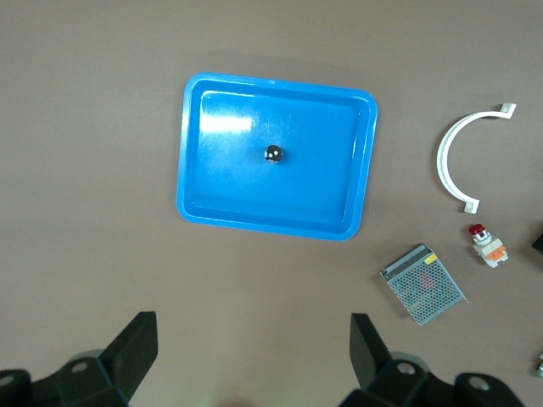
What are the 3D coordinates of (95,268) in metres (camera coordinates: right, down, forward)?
(-0.356, 0.122, 0.651)

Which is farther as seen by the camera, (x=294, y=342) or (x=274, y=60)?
(x=294, y=342)

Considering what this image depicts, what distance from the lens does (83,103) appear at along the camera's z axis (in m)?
0.599

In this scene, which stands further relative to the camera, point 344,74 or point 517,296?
point 517,296

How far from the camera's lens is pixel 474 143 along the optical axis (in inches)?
23.14

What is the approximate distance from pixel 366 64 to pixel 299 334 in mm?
526

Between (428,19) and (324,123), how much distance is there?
0.247 metres

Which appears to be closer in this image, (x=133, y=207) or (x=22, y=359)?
(x=133, y=207)

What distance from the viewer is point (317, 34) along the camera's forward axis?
567 millimetres

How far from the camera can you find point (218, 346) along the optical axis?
2.197ft

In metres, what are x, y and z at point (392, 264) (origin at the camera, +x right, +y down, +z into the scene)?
(0.226, 0.109, 0.628)

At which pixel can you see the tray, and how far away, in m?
(191, 161), 0.596 m

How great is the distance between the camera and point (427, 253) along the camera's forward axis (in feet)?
1.933

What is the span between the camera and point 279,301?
0.649m

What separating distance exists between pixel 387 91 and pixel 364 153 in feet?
0.392

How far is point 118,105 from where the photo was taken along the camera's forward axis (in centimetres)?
59.8

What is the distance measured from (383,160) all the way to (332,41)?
22.9cm

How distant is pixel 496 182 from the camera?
0.598m
